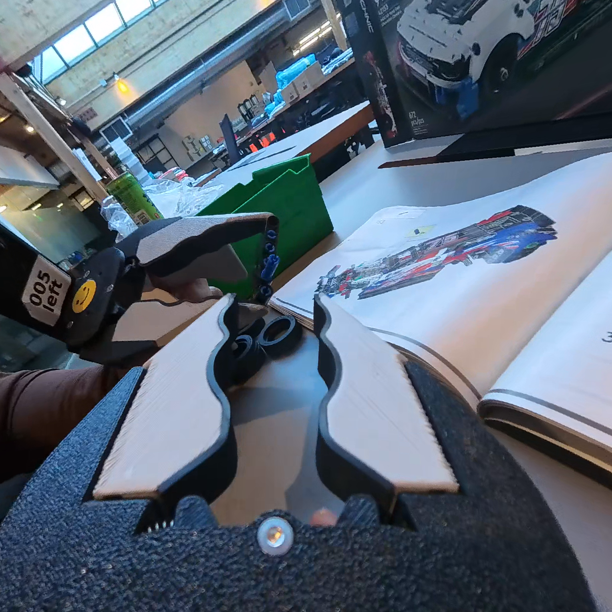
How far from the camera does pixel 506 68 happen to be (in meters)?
0.41

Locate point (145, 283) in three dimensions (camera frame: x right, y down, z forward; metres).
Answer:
(-0.116, -0.015, 0.224)

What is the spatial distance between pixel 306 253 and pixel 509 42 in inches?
12.08

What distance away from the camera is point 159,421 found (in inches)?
2.80

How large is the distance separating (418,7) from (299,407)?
0.52 m

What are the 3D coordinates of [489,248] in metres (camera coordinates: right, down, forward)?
(0.111, -0.034, 0.212)

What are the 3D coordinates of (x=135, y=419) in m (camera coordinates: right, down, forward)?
(-0.040, 0.027, 0.071)

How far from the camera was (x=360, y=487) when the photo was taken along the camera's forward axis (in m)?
0.07

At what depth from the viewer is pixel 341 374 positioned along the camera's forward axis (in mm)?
91

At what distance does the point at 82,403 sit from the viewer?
0.30 meters

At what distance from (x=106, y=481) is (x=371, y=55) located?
681 mm

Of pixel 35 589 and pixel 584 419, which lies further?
pixel 584 419

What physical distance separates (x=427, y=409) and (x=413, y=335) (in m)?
0.10

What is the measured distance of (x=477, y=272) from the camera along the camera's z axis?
0.649 feet

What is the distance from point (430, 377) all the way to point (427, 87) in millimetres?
558

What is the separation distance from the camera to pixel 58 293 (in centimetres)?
21.2

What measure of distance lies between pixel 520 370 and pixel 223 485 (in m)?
0.14

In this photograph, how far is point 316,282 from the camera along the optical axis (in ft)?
1.13

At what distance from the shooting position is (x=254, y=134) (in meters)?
3.98

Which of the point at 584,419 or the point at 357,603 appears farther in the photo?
the point at 584,419
